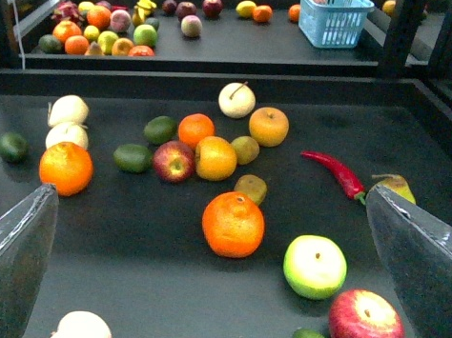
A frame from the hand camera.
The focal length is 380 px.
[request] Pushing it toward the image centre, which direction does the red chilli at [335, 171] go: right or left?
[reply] left
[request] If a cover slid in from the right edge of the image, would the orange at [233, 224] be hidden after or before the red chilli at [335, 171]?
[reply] after
